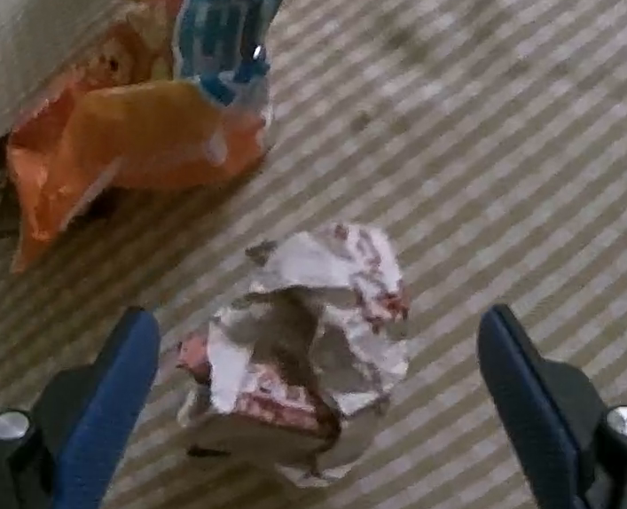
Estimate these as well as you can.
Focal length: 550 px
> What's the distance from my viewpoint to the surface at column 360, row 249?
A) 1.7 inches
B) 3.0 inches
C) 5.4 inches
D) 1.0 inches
C
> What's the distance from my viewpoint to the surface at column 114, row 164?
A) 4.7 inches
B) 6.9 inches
B
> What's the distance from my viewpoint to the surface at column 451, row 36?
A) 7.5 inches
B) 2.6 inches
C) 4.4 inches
A
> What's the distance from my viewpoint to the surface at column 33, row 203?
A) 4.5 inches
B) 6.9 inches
B
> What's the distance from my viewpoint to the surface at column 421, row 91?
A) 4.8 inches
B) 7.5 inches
B
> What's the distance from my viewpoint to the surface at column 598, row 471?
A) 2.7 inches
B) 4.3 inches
A
